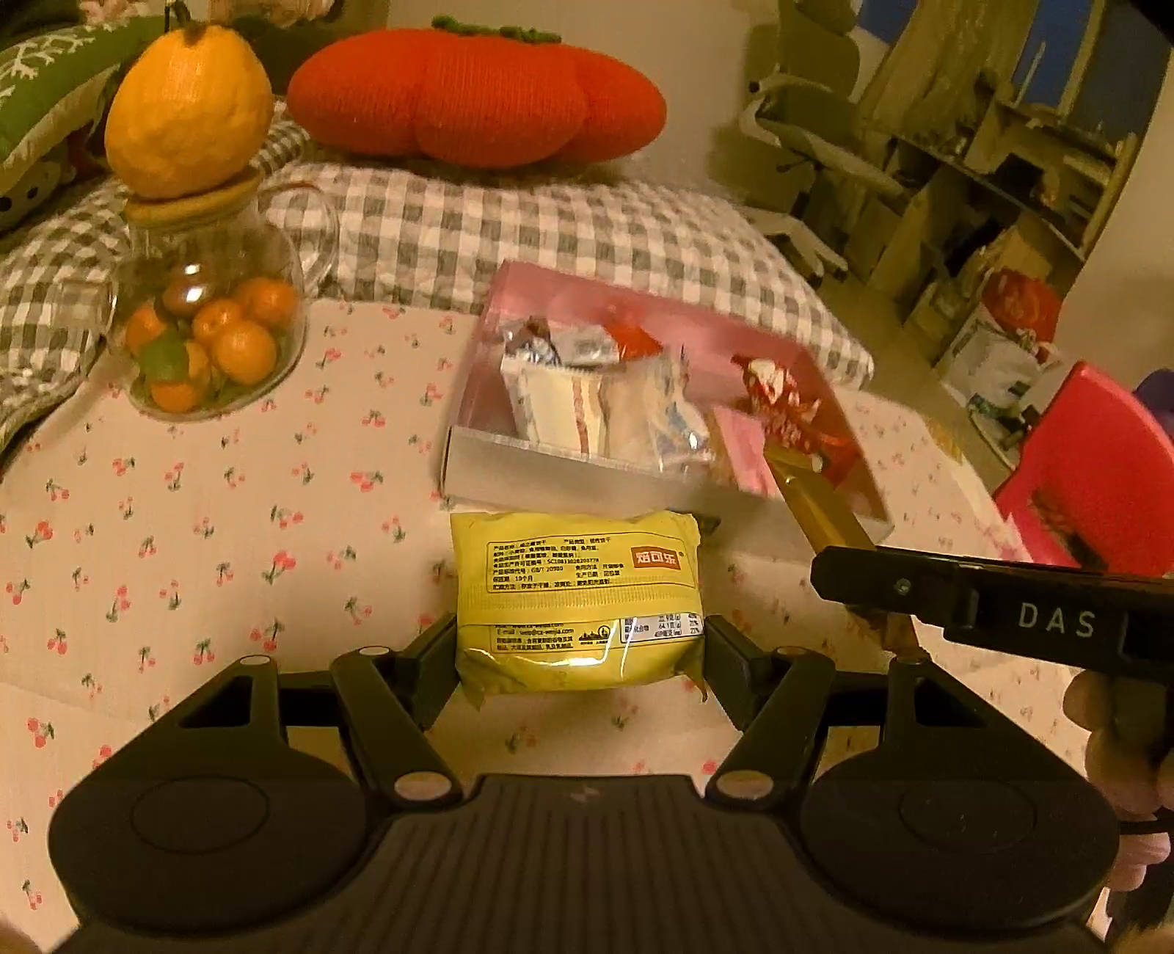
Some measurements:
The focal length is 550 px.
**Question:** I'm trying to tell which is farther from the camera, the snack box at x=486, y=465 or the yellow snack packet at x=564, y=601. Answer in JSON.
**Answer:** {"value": "snack box"}

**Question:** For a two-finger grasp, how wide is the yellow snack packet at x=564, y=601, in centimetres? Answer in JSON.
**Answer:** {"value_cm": 6.6}

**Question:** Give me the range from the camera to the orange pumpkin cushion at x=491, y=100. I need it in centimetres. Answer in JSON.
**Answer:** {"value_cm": 31.9}

